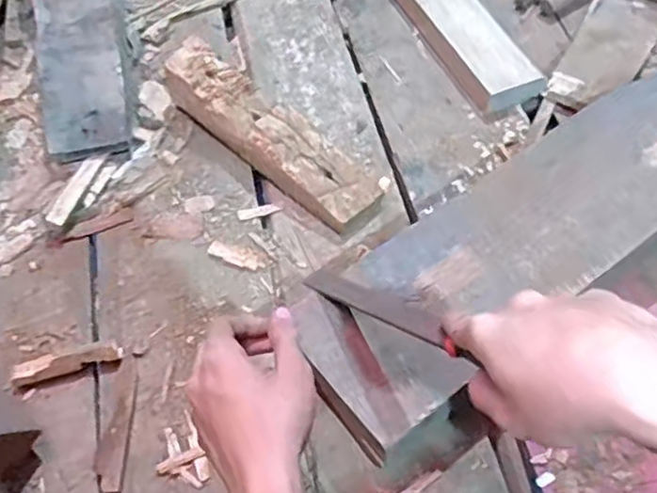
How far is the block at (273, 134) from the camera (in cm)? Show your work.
Edge pixels: (171, 55), (364, 212)
True size ≈ 28.1 cm
Size in the image = sqrt((364 - 171)^2 + (212 - 55)^2) = 249 px
Focal length ≈ 640 px
Distance = focal length * true size / size in the image = 640 * 28.1 / 249 = 72.2 cm
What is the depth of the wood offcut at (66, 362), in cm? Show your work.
Edge pixels: (10, 379), (122, 347)
True size ≈ 11.1 cm
Size in the image = sqrt((122 - 10)^2 + (379 - 347)^2) = 116 px
Distance = focal length * true size / size in the image = 640 * 11.1 / 116 = 61.2 cm
